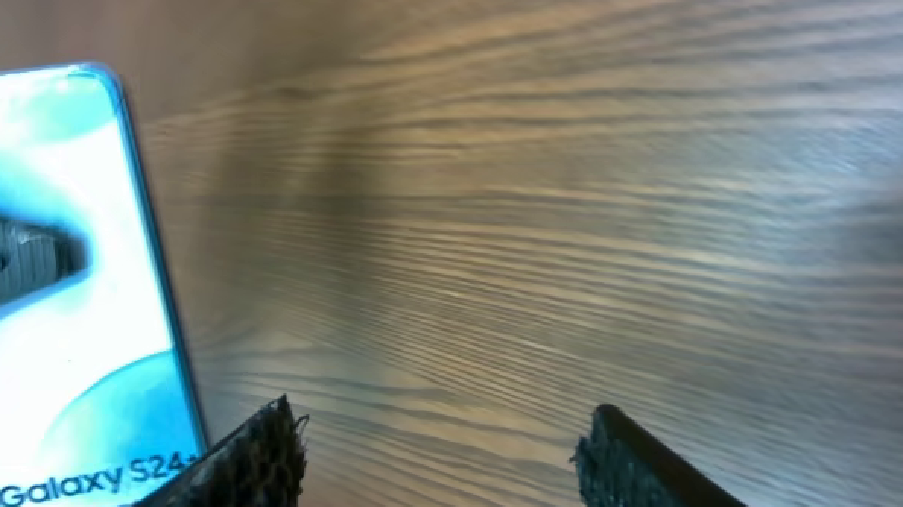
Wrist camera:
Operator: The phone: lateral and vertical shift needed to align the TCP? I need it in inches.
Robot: left 5 in, down 3 in
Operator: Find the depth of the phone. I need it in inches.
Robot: 7 in
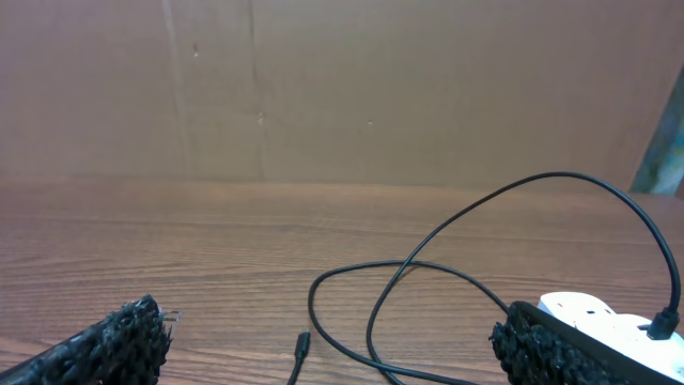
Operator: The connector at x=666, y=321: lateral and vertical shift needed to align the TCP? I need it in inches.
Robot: right 9 in, down 5 in
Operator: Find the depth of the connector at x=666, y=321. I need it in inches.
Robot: 10 in
